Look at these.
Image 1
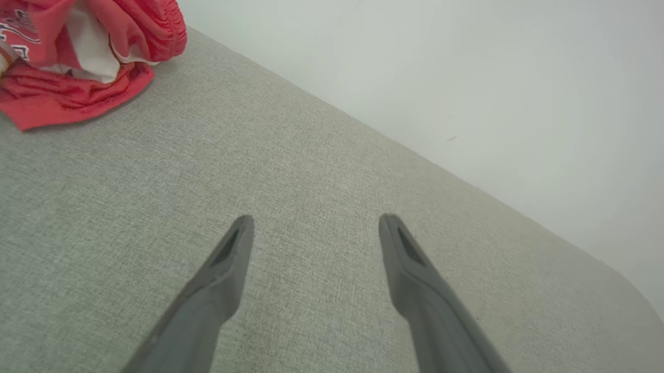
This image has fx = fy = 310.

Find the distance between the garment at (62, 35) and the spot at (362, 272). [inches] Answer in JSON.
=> {"result_in": 9.7}
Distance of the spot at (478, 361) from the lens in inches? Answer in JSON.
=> {"result_in": 2.4}
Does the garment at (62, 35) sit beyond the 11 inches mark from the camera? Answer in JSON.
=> {"result": false}
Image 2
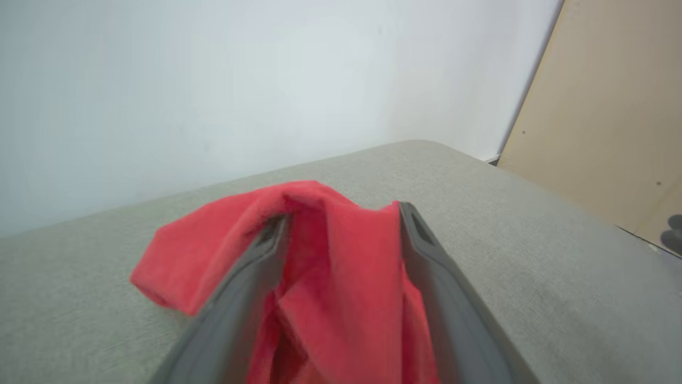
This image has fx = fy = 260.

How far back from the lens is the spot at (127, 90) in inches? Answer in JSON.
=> {"result_in": 14.8}
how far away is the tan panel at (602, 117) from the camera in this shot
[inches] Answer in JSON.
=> {"result_in": 34.7}
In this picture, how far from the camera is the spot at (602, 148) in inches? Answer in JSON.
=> {"result_in": 35.6}
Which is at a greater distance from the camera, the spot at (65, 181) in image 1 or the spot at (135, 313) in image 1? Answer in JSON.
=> {"result": "spot at (65, 181) in image 1"}
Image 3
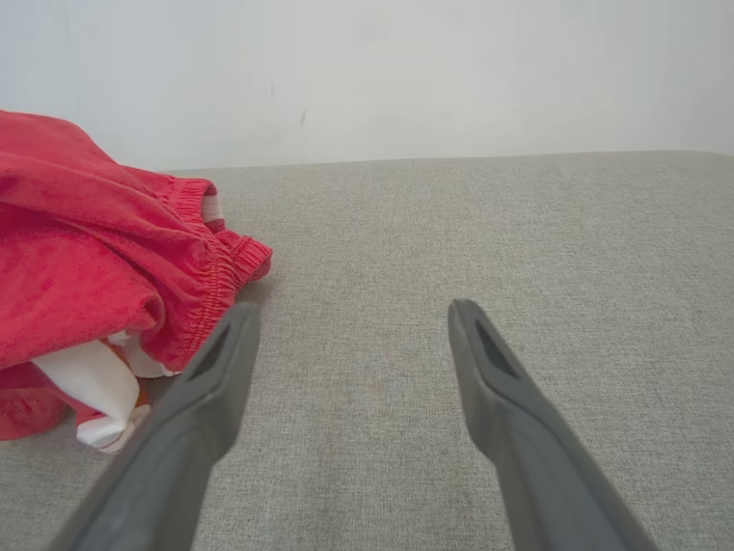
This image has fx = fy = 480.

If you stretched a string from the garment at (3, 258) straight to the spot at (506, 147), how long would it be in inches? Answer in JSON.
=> {"result_in": 22.7}
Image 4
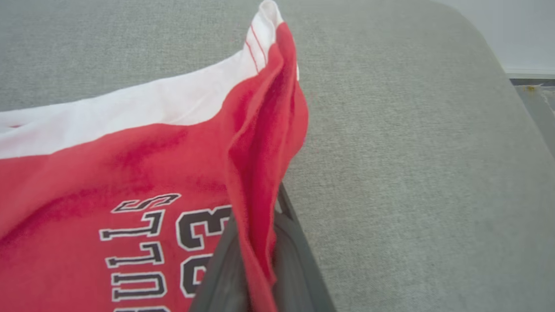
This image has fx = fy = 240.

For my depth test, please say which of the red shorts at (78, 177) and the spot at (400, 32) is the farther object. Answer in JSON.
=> {"result": "spot at (400, 32)"}
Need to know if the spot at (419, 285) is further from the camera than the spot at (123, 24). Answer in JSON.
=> {"result": false}
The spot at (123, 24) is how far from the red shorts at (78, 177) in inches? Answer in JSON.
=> {"result_in": 4.8}
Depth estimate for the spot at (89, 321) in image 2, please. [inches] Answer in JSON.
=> {"result_in": 6.9}
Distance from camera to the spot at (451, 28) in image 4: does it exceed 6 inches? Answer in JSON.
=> {"result": true}
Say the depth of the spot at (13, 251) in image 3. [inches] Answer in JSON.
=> {"result_in": 6.8}
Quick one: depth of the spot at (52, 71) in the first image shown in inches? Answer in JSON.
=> {"result_in": 7.6}
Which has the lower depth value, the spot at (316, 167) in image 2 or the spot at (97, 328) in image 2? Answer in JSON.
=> {"result": "spot at (97, 328) in image 2"}
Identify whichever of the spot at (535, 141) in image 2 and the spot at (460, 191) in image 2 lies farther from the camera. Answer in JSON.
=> {"result": "spot at (535, 141) in image 2"}
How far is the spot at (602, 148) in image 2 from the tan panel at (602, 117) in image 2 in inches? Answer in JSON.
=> {"result_in": 4.4}
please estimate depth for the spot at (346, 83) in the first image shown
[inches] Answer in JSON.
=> {"result_in": 23.7}
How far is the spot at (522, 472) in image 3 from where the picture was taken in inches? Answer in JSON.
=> {"result_in": 2.7}
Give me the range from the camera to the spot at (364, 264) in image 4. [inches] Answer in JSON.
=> {"result_in": 5.2}
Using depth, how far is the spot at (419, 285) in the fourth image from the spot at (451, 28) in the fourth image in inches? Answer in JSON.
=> {"result_in": 9.7}
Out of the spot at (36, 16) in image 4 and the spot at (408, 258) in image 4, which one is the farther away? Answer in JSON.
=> {"result": "spot at (36, 16) in image 4"}
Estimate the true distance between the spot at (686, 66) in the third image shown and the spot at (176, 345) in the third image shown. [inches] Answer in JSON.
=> {"result_in": 25.1}
